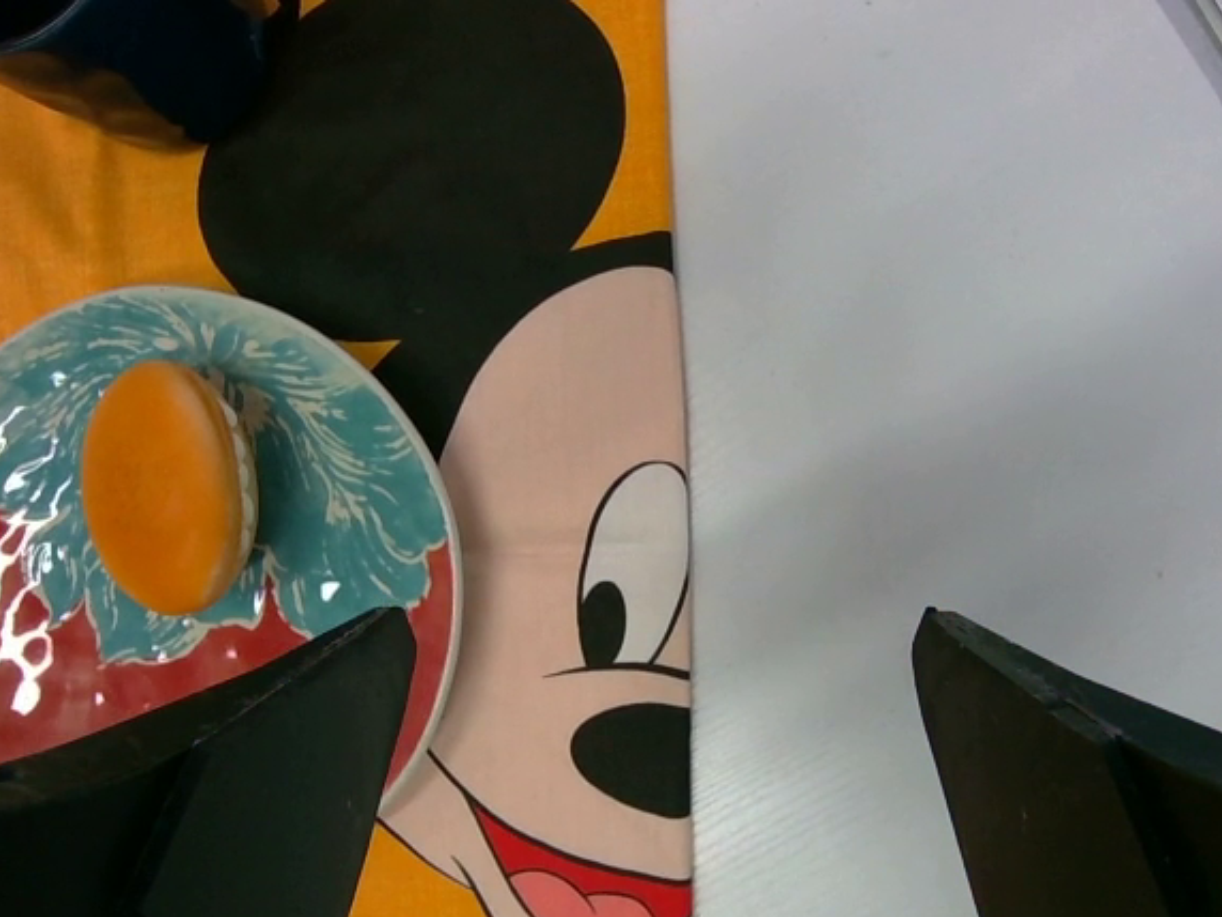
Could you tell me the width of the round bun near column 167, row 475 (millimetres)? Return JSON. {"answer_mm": 59}
